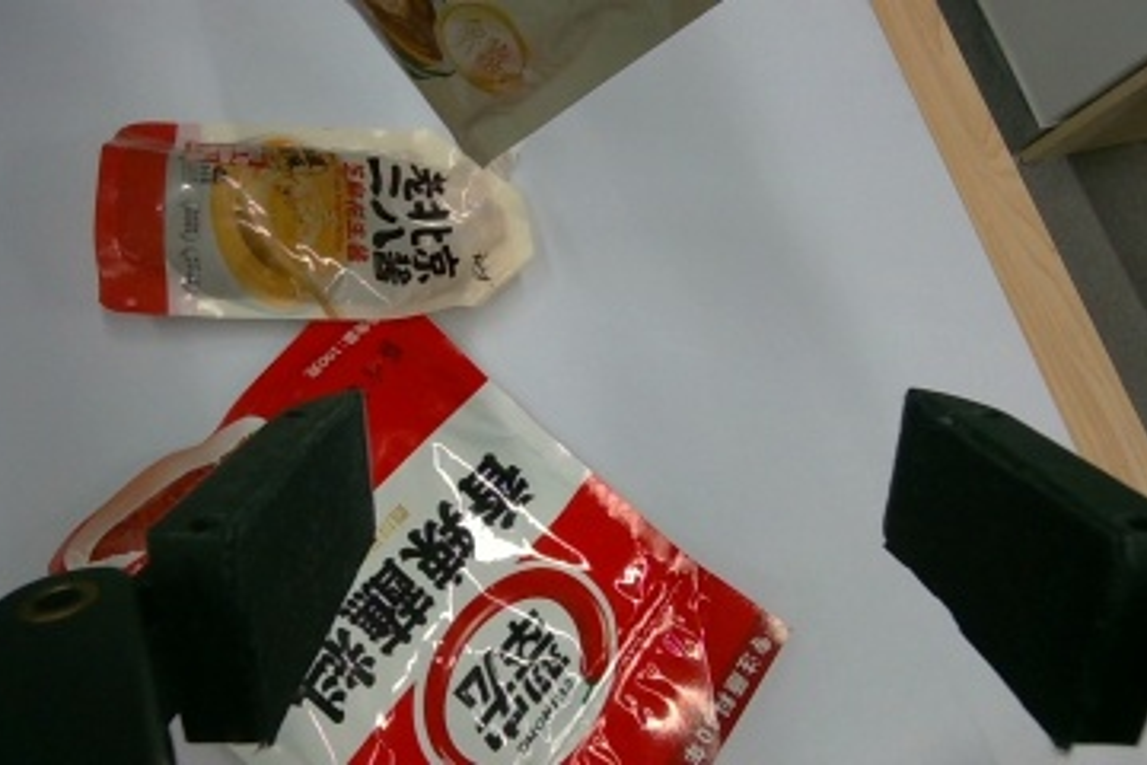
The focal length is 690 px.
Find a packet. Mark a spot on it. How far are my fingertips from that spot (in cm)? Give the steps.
Where the fingertips would meet: at (627, 422), depth ≈ 11.2 cm
Packet: at (278, 221), depth ≈ 26.2 cm
Forward = object depth − fingertip depth = 26.2 − 11.2 = 15.0 cm
Right of the fingertips ≈ -12.0 cm
Down from the fingertips ≈ -6.7 cm
Total distance = √(forward² + right² + down²) = √(15.0² + (-12.0)² + (-6.7)²) = 20.3 cm
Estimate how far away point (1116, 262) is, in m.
1.358
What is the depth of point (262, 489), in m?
0.070
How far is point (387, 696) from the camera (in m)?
0.239
